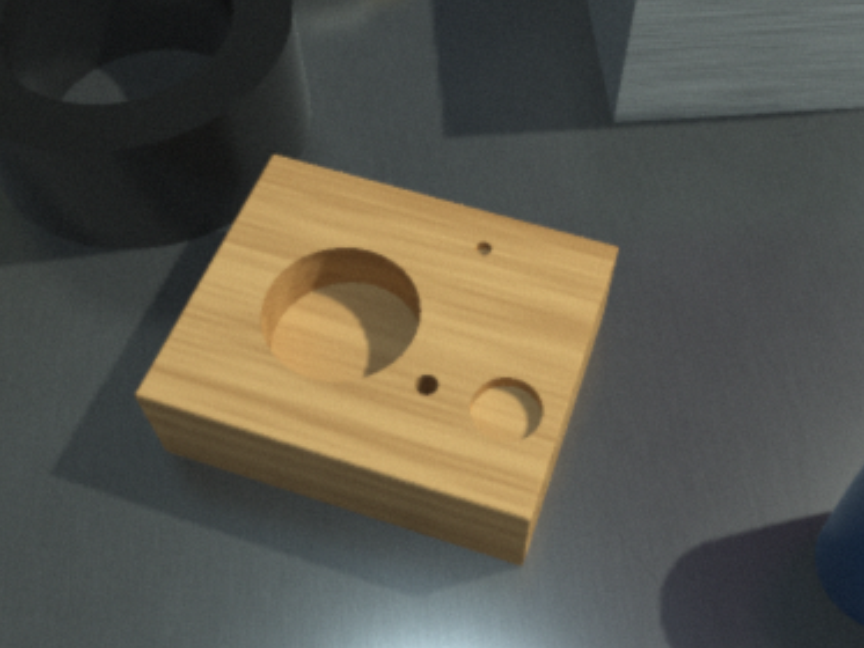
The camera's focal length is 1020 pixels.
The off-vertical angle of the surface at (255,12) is 90°.
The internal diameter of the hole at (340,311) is 4.6 cm.
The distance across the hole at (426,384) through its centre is 0.6 cm.
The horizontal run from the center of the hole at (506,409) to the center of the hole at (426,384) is 2.3 cm.
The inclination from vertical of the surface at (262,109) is 0°.
